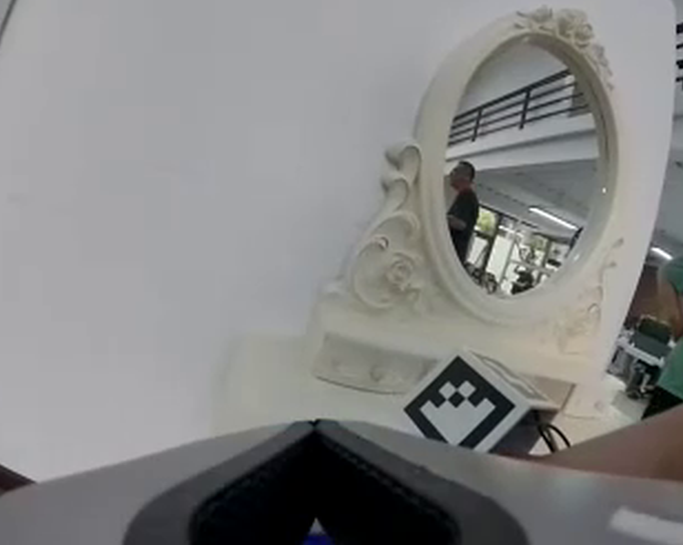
I'd like the distance from the camera to the point at (x=72, y=317). Round it.
Answer: I'd say 56 cm.
I'd like the distance from the camera to the point at (x=302, y=109). Round it.
Answer: I'd say 56 cm.
I'd like the distance from the camera to the point at (x=54, y=348). Round it.
Answer: I'd say 57 cm.
I'd like the distance from the camera to the point at (x=353, y=94). Round it.
Answer: I'd say 57 cm.
I'd like the distance from the camera to the point at (x=486, y=153). Round it.
Answer: I'd say 65 cm.
I'd like the distance from the camera to the point at (x=375, y=78). Round it.
Answer: I'd say 57 cm.
